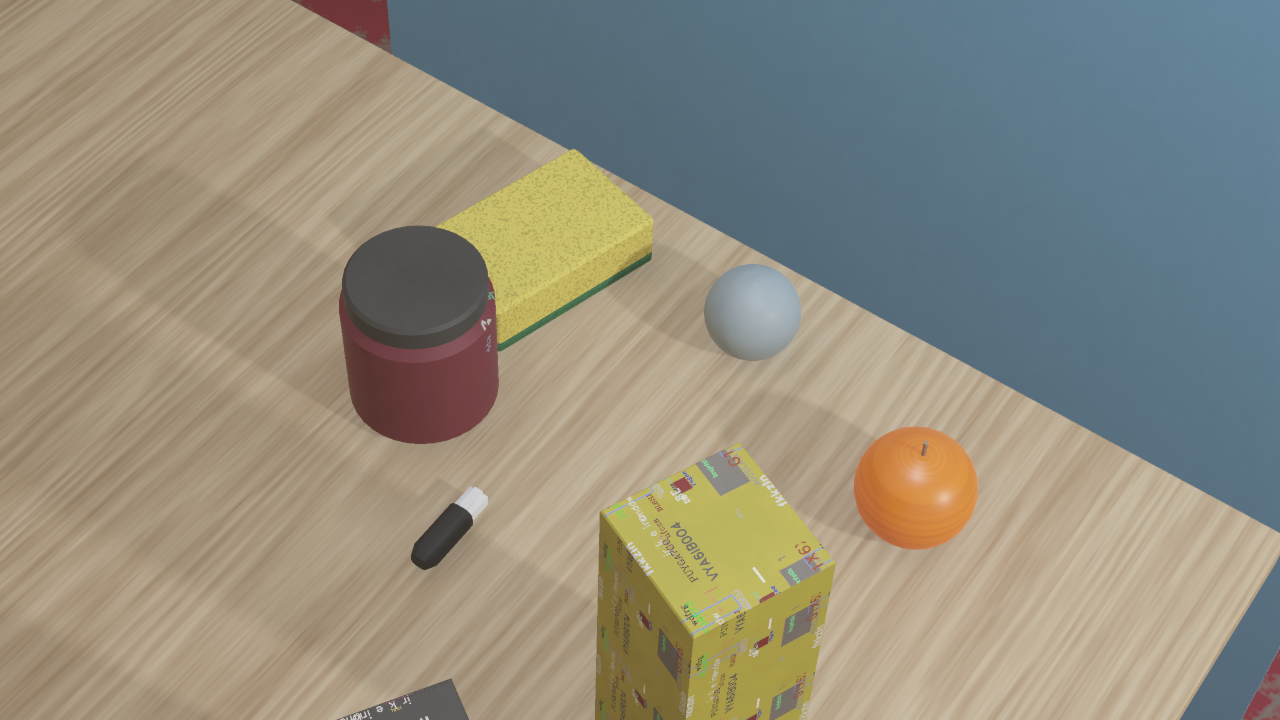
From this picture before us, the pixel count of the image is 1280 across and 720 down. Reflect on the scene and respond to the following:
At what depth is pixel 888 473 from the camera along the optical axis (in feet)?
3.37

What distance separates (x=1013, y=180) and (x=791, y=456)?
50.9cm

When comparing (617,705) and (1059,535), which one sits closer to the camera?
(617,705)

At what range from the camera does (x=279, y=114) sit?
124.9 cm

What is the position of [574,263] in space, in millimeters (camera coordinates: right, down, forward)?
(-37, -54, 1133)

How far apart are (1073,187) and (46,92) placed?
72.8 cm

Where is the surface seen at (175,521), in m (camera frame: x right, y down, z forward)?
(-0.243, 0.084, 1.059)

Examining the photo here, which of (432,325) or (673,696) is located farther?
(432,325)

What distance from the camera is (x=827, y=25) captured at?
1.54 metres

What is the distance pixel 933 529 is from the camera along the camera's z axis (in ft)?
3.37

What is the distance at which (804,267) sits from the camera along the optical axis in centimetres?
174.7

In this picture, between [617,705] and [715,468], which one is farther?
[617,705]

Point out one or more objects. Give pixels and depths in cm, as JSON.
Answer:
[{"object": "sponge", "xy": [554, 241], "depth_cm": 114.3}, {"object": "jar", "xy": [419, 334], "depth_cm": 102.2}]

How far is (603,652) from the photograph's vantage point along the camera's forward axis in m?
0.92

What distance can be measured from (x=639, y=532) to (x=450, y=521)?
0.24 metres

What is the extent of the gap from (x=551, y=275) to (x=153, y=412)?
0.753ft

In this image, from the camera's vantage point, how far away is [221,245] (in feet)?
3.87

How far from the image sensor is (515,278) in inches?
44.27
